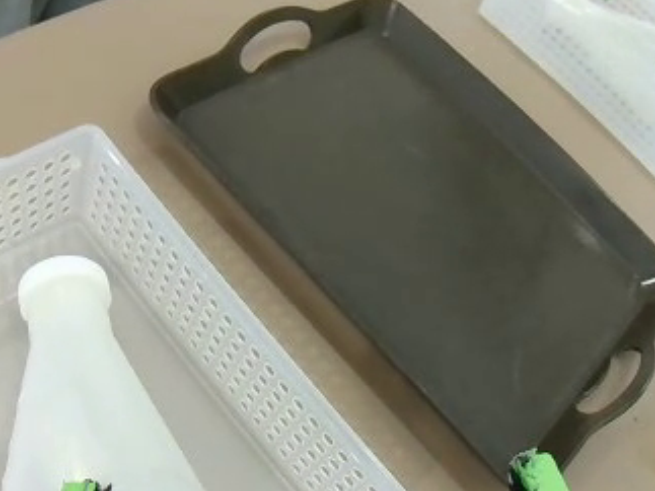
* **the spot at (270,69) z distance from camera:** 58.9 centimetres
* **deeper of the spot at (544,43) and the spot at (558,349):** the spot at (544,43)
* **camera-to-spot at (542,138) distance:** 62.0 centimetres
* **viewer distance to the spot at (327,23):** 62.8 centimetres
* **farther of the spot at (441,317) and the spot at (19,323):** the spot at (441,317)
